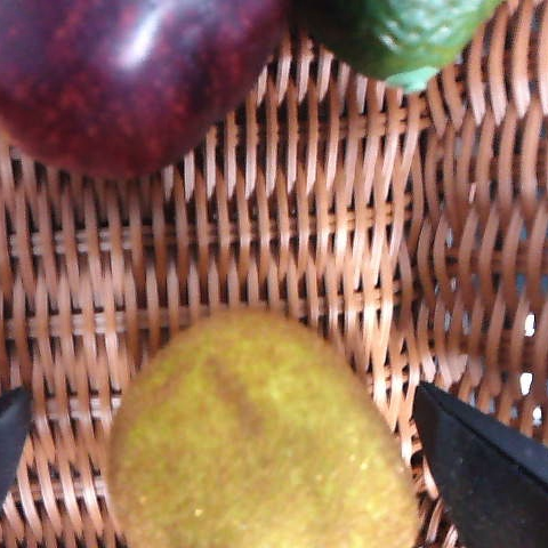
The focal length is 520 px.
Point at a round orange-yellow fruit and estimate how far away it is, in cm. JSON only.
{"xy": [262, 440], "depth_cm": 9.0}
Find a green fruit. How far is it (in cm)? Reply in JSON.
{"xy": [397, 33], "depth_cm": 9.4}
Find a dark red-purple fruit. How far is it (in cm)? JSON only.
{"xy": [96, 75], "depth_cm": 7.6}
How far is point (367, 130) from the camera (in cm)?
13.3
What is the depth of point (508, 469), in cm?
8.6
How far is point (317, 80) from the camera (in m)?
0.130
